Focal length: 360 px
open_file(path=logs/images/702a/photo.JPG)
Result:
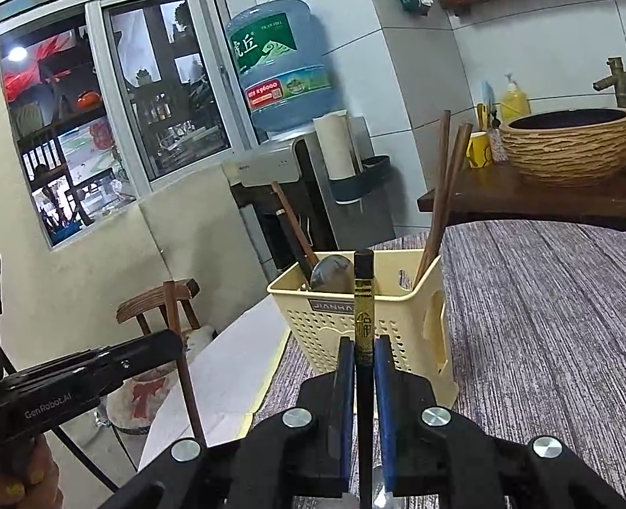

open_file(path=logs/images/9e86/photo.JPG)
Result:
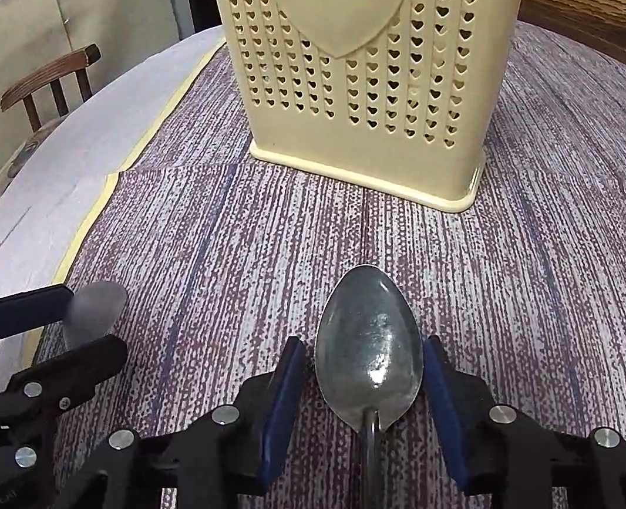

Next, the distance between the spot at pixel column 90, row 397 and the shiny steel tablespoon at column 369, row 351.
distance from the spot at pixel column 90, row 397 to the shiny steel tablespoon at column 369, row 351 is roughly 4.2 inches
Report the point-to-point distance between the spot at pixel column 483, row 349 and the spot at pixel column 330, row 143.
As the crow flies, the spot at pixel column 483, row 349 to the spot at pixel column 330, row 143 is 4.7 inches.
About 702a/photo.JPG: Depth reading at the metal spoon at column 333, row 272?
Seen from the camera, the metal spoon at column 333, row 272 lies at a depth of 11.5 inches.
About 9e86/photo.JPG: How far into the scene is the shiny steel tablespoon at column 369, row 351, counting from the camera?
Looking through the camera, the shiny steel tablespoon at column 369, row 351 is about 4.3 inches away.
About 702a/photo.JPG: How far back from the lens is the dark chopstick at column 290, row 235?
The dark chopstick at column 290, row 235 lies at roughly 13.8 inches from the camera.
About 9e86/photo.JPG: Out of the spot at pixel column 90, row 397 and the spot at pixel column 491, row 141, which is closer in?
Looking at the spot at pixel column 90, row 397 and the spot at pixel column 491, row 141, what sits nearer the lens is the spot at pixel column 90, row 397.
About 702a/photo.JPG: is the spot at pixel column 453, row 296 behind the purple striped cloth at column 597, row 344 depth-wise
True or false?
true
